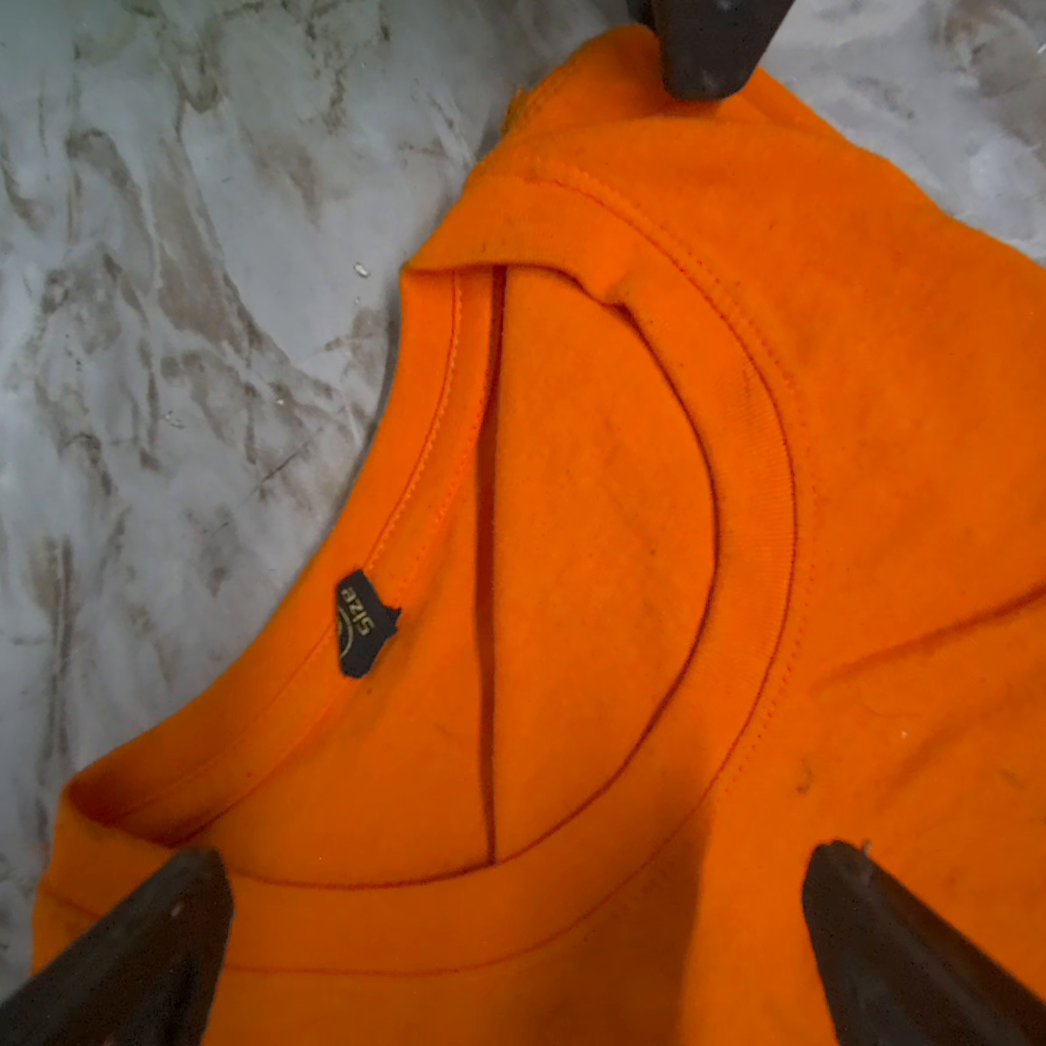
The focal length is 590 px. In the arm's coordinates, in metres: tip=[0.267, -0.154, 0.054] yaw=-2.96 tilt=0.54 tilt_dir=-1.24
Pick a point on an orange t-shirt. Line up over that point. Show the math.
Orange t-shirt: at (819, 550)
Going straight down, the gripper lands at: (536, 806)
Gap right in the image ~ 0.058 m
Gap up in the image ~ 0.049 m
Image right, in the arm's axes = (cos(yaw), sin(yaw)) = (cos(-2.96), sin(-2.96)) = (-0.984, -0.181)
Image up, in the arm's axes = (-sin(yaw), cos(yaw)) = (0.181, -0.984)
Move = gap right * image right + gap up * image up = 0.058 * (-0.984, -0.181) + 0.049 * (0.181, -0.984) = (-0.048, -0.059) m
New position = tip + move = (0.267, -0.154) + (-0.048, -0.059) = (0.219, -0.213) m
Distance to move = sqrt((-0.048)**2 + (-0.059)**2) = 0.076 m
Lined up before the move (within 0.02 m)? 0.076 >= 0.02, so no
